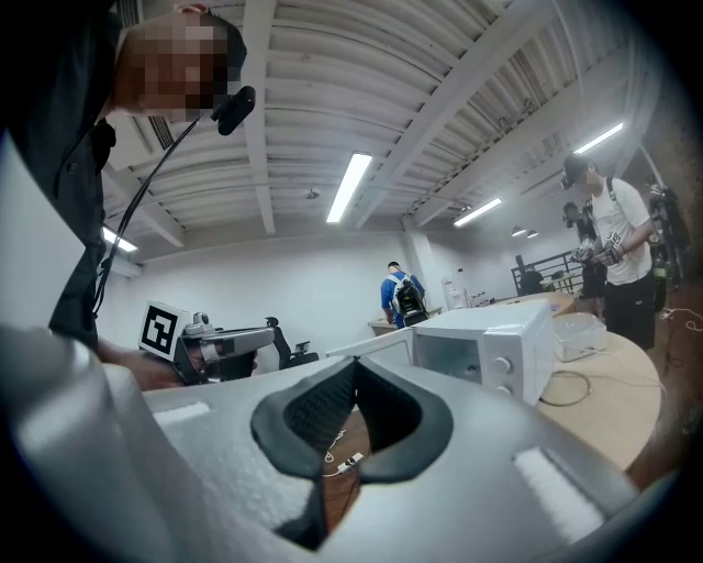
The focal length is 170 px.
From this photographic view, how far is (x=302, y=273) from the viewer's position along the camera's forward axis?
2843 mm

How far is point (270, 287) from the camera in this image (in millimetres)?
2630

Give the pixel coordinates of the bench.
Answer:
[615, 403]

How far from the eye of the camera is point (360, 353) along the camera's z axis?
574 millimetres

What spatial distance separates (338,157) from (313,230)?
1.46 meters

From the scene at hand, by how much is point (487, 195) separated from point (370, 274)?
357.5cm

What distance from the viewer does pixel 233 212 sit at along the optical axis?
7.501 feet

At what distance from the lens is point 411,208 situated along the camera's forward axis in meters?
3.52

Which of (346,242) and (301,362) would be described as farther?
(346,242)

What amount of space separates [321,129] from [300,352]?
2.95m

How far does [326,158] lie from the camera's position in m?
1.82

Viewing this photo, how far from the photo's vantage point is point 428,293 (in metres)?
3.43

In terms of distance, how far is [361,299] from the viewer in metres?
3.13

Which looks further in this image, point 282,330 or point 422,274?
point 422,274

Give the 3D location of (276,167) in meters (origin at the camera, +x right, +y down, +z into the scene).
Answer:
(-0.985, -1.364, 1.739)

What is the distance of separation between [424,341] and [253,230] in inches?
122.57

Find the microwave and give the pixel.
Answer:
(488, 345)

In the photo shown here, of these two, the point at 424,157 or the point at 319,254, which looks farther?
the point at 319,254

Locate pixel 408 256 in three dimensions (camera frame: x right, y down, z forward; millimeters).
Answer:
(1195, -471, 3678)
